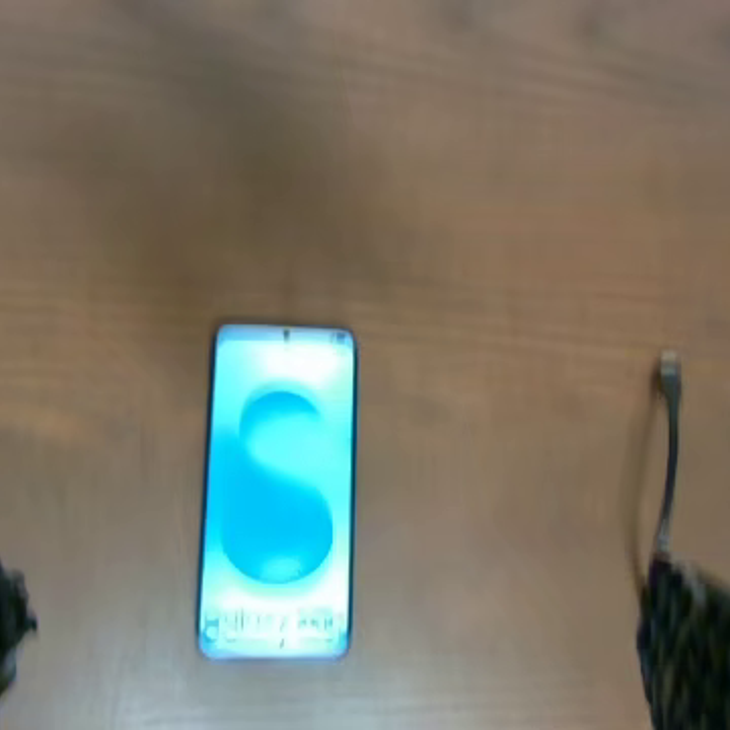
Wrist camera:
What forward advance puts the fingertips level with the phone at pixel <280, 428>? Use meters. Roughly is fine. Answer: 0.21
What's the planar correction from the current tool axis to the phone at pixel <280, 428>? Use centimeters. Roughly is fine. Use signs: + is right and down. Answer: -3, 10
